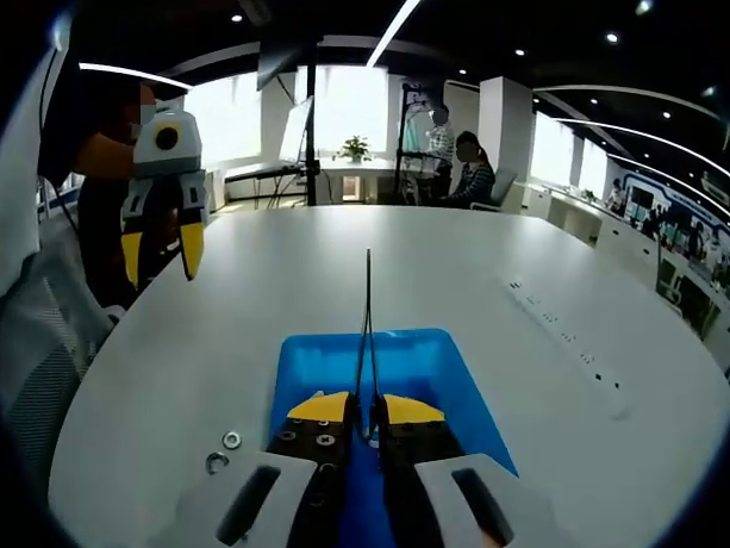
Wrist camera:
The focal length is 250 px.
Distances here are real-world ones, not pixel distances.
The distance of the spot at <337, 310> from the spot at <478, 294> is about 19 centimetres.
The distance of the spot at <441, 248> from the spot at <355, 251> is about 16 centimetres.
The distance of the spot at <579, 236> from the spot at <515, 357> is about 318 centimetres.
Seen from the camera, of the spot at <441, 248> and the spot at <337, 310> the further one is the spot at <441, 248>.
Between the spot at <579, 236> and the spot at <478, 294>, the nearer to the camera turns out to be the spot at <478, 294>.
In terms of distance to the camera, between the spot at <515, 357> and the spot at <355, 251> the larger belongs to the spot at <355, 251>.
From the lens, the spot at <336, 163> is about 253 centimetres away.
